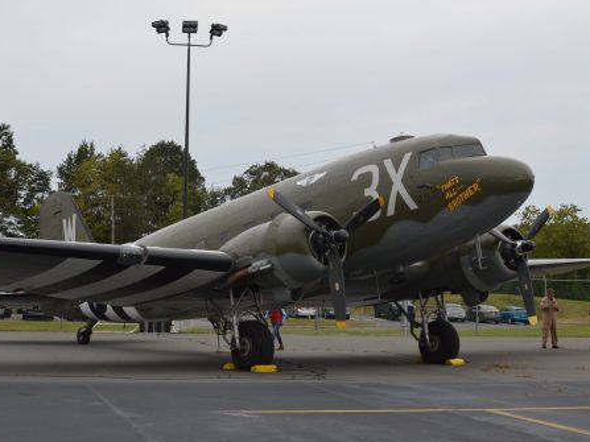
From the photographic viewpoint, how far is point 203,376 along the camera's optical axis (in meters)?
16.2

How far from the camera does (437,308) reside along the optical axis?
20253mm

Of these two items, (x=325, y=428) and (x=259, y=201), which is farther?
(x=259, y=201)

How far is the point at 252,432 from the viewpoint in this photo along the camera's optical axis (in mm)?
9074

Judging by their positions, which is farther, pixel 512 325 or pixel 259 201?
pixel 512 325

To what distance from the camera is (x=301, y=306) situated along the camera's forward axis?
67.7 feet

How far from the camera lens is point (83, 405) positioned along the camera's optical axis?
440 inches

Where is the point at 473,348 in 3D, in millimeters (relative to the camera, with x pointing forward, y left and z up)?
(24995, -5335, -3834)

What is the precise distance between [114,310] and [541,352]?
40.1 feet

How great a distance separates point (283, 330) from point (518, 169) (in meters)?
26.3

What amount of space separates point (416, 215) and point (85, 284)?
7269 millimetres

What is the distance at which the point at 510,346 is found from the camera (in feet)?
87.7

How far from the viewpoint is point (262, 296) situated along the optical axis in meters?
17.4

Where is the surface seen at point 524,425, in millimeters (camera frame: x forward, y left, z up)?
(9711, -2674, -2382)

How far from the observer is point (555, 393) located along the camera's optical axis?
13.4 metres

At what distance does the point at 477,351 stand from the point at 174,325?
18.3m

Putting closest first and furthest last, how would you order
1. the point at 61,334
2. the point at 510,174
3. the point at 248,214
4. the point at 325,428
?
the point at 325,428, the point at 510,174, the point at 248,214, the point at 61,334

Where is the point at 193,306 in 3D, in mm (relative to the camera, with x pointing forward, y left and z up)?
(20630, 2485, -2100)

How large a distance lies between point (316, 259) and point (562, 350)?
1236 cm

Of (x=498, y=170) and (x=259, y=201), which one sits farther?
(x=259, y=201)

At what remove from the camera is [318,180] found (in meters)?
18.2

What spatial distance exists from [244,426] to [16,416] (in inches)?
111

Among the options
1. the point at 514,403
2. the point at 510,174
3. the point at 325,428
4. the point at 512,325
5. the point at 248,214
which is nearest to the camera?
the point at 325,428
